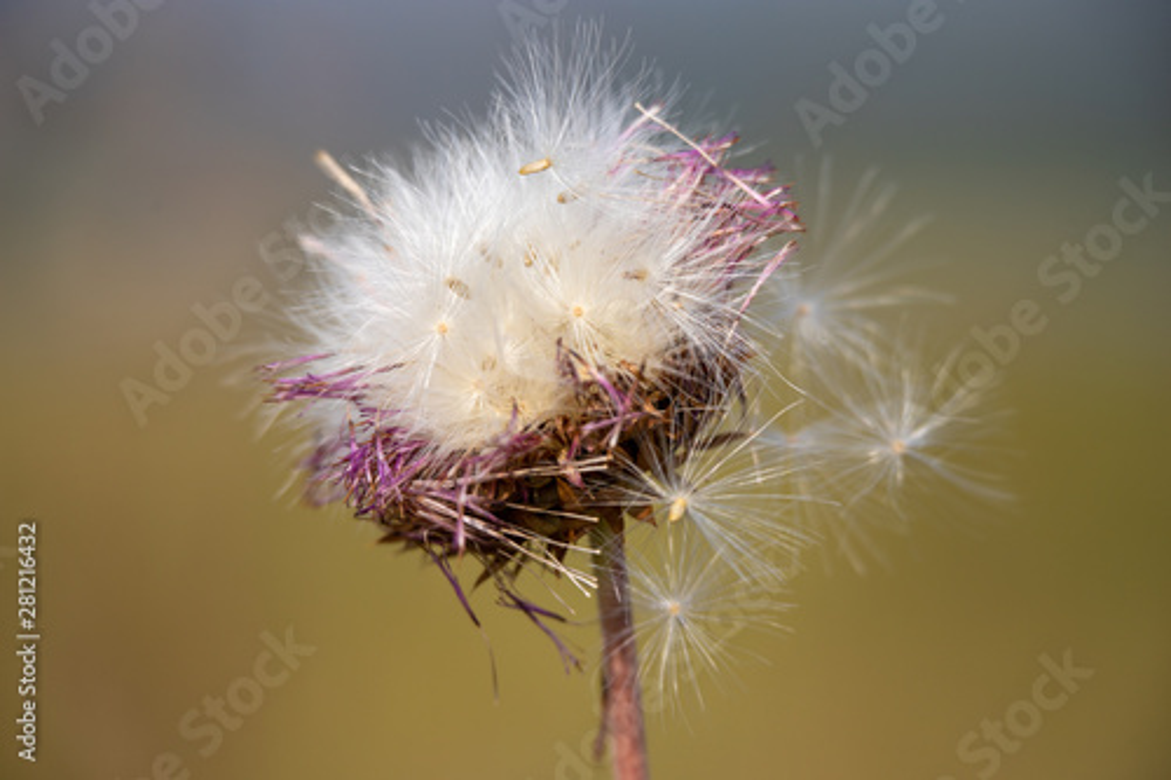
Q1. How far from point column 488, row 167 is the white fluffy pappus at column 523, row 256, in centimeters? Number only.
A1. 1.3

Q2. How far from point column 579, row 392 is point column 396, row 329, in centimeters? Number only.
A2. 2.1

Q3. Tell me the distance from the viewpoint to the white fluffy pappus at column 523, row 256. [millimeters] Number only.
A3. 122

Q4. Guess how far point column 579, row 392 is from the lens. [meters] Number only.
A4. 0.116

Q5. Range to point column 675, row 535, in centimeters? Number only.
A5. 12.5

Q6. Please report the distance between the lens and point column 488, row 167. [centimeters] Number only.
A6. 13.0

